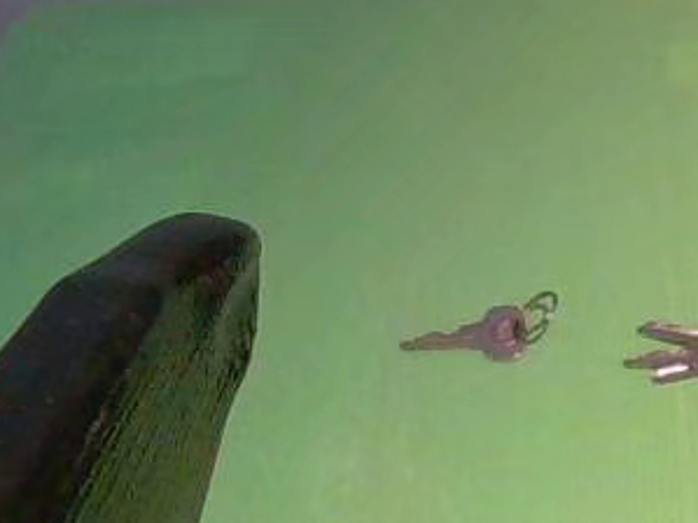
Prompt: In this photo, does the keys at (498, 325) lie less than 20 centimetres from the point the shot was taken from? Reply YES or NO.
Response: NO.

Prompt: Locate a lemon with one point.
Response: This image doesn't seem to have a lemon in it.

